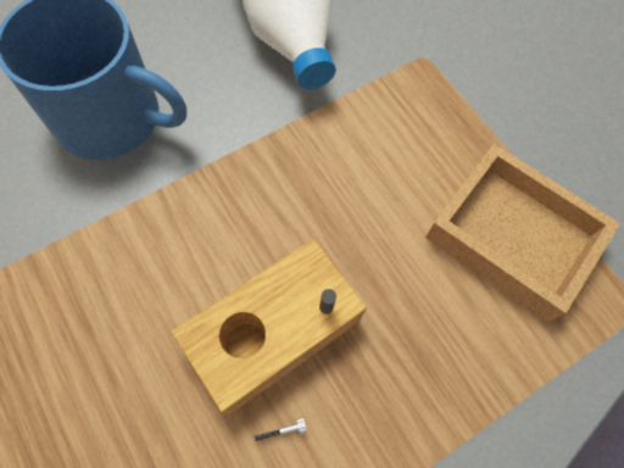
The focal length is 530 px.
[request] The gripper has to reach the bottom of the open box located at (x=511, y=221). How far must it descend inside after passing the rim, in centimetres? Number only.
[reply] 2.0
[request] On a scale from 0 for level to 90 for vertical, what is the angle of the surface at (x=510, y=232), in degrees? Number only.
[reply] 0
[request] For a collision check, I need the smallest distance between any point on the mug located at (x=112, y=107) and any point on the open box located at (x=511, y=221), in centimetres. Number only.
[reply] 18.5
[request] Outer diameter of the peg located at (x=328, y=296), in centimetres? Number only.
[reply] 0.9
